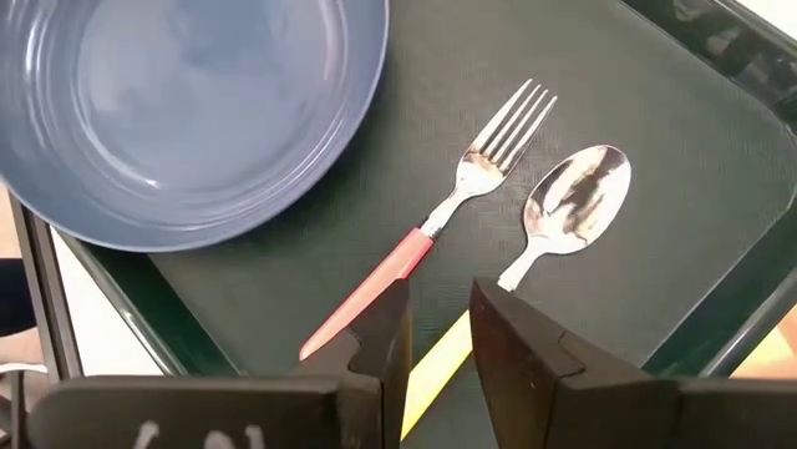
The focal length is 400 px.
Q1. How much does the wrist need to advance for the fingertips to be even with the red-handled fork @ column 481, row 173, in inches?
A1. roughly 5.2 inches

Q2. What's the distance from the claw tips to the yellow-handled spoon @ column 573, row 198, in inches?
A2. roughly 5.8 inches

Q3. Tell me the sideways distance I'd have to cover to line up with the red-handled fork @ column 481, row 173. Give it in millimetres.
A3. right: 35 millimetres

